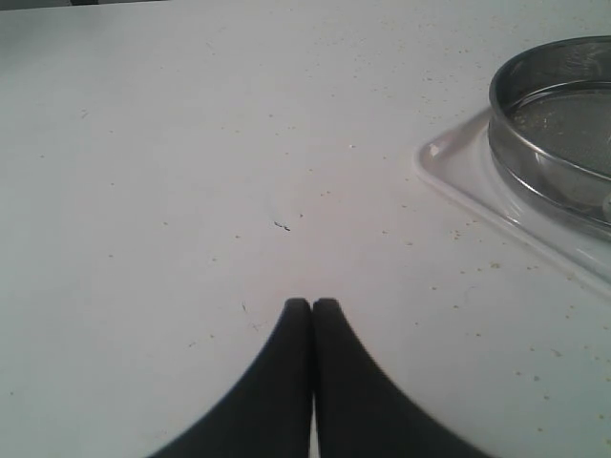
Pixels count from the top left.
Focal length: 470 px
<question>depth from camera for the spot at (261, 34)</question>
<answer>I'd say 56.4 cm.</answer>
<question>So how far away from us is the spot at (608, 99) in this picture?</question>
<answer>The spot at (608, 99) sits about 40.0 cm away.</answer>
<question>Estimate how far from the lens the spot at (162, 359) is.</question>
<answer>Maybe 26.1 cm.</answer>
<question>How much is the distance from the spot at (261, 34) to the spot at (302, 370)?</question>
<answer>Somewhere around 53.8 cm.</answer>
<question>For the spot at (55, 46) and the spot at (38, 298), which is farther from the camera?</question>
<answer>The spot at (55, 46) is the more distant one.</answer>
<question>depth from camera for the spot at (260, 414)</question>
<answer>Approximately 6.9 cm.</answer>
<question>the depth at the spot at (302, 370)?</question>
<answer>Roughly 8.3 cm.</answer>
